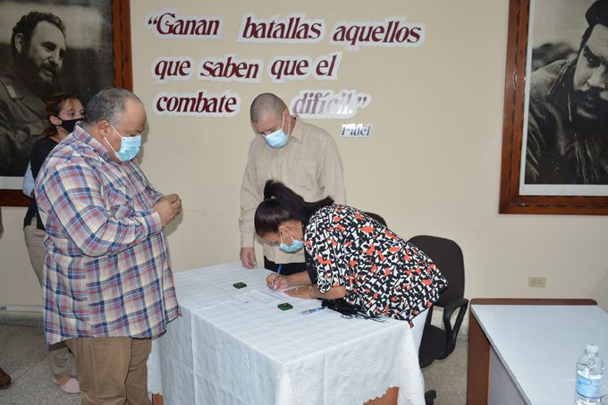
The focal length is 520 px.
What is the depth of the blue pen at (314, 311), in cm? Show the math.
Edges: (300, 313), (324, 307)
Physical size parallel to the image plane ≈ 10.0 cm
Size in the image = √((324 − 300)² + (313 − 307)²) = 25 px
Depth = focal length × physical size / size in the image = 520 × 10.0 / 25 = 208.0 cm
